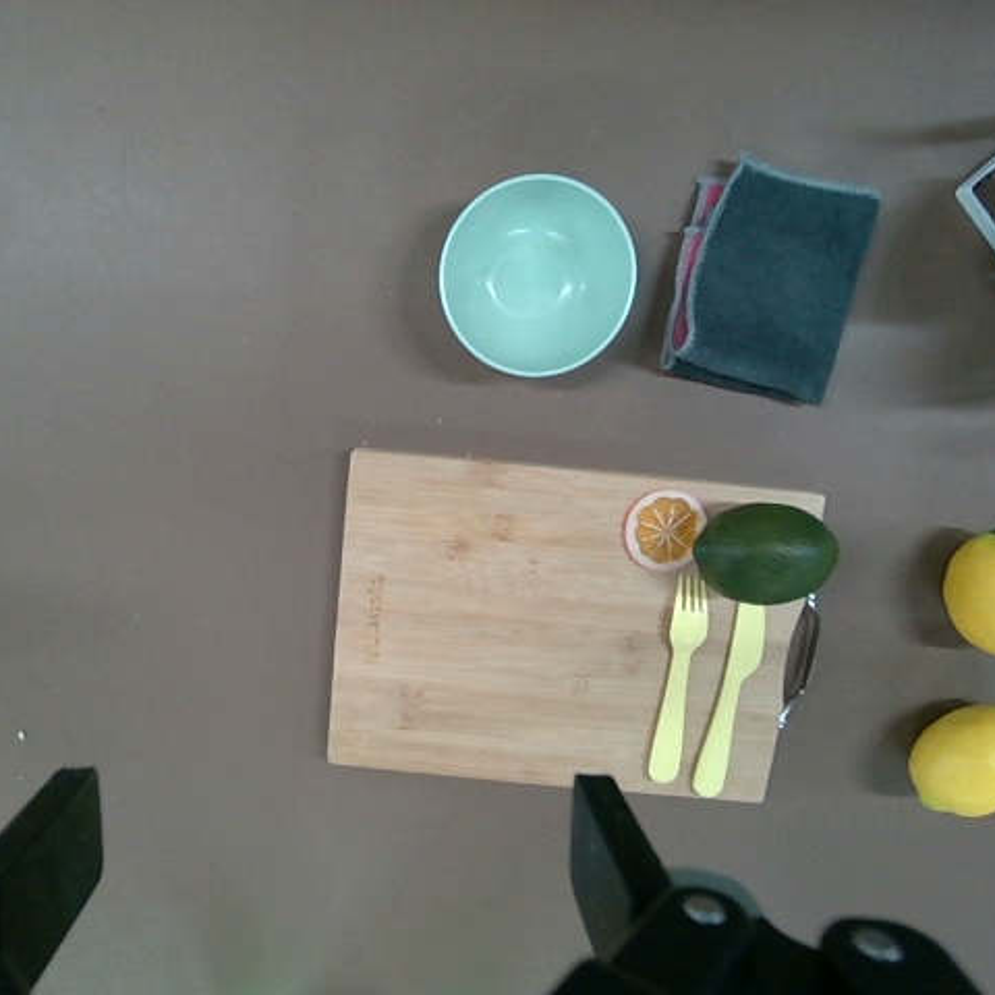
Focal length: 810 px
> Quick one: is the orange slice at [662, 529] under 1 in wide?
No
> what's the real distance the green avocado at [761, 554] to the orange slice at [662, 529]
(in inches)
Around 2.8 in
